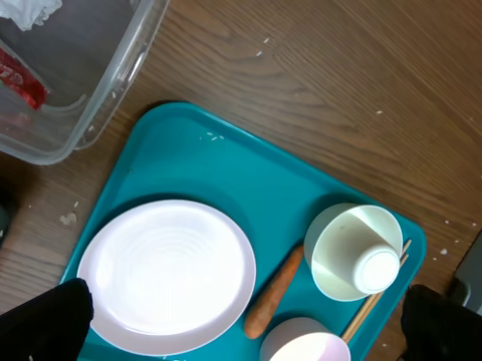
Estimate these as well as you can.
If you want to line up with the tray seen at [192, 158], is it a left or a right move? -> Left
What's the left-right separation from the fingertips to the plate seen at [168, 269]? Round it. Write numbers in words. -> Left by nine centimetres
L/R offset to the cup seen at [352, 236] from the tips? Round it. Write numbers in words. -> Right by eleven centimetres
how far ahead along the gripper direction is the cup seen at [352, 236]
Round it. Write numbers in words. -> Twenty-two centimetres
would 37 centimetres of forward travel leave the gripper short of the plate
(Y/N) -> N
